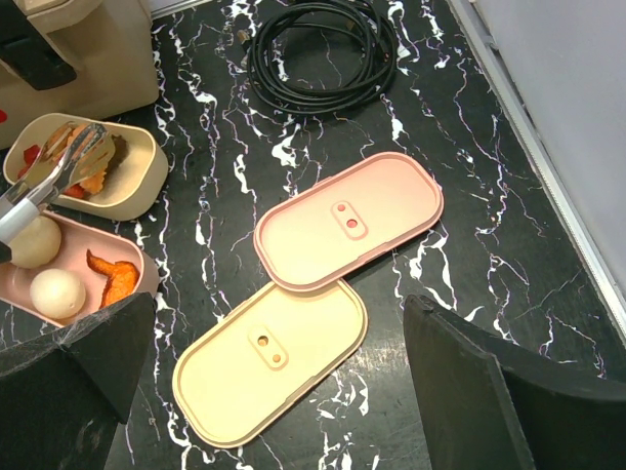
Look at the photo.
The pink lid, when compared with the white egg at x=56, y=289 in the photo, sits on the right.
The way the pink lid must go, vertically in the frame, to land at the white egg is down.
